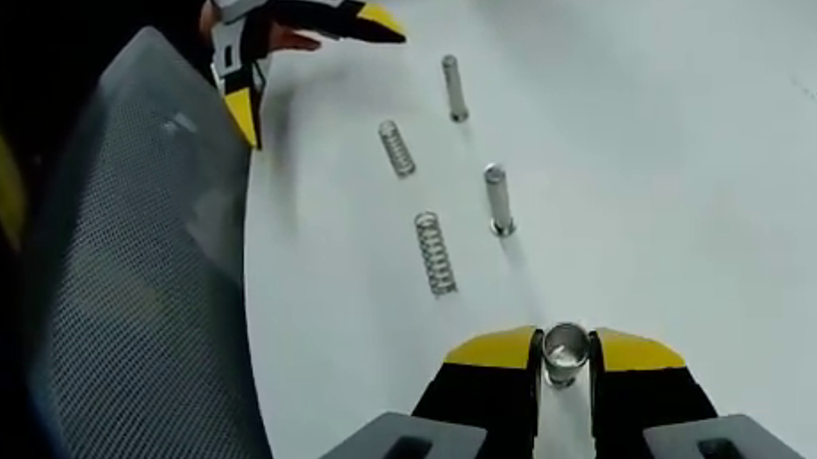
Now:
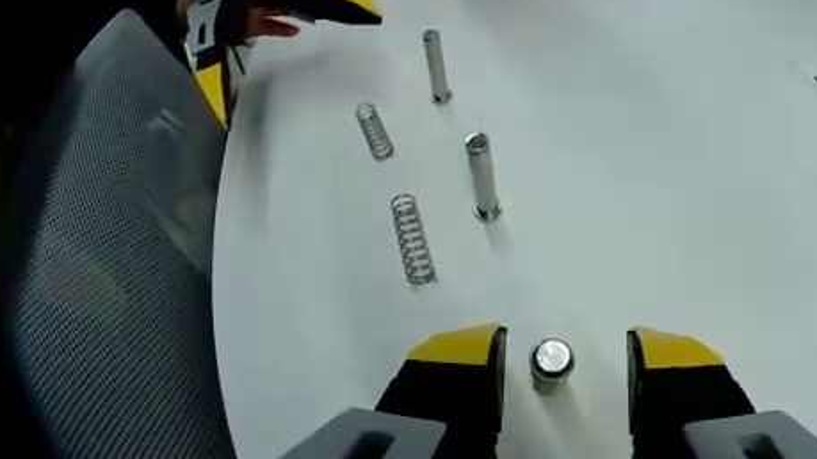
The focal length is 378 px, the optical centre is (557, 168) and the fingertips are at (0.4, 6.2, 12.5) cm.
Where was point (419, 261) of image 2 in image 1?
[441, 273]
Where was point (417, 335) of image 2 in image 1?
[451, 339]
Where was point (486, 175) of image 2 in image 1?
[502, 198]
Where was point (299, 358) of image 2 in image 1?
[332, 364]
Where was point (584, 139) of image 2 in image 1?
[593, 158]
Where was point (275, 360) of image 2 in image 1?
[309, 367]
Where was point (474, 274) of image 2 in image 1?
[492, 285]
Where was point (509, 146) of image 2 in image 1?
[524, 163]
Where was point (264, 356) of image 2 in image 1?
[298, 363]
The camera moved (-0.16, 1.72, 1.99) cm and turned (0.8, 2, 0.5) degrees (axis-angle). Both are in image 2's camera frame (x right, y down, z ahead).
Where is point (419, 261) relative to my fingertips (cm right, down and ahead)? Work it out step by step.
Same point in image 1: (441, 273)
Lens distortion: too large to triangulate
Depth: about 19.5 cm
Right of the camera: about -7.6 cm
Down from the camera: about 5.2 cm
Offset = (right, down, depth) - fingertips = (-7.6, 5.2, 19.5) - (0.4, 6.2, 12.5) = (-8.0, -1.0, 7.0) cm
Between the fingers? no
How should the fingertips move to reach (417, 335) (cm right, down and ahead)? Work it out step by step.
Same point in image 1: (451, 339)
Lens distortion: too large to triangulate
Depth: about 16.8 cm
Right of the camera: about -7.1 cm
Down from the camera: about 8.4 cm
Offset = (right, down, depth) - fingertips = (-7.1, 8.4, 16.8) - (0.4, 6.2, 12.5) = (-7.5, 2.2, 4.3) cm
Between the fingers? no
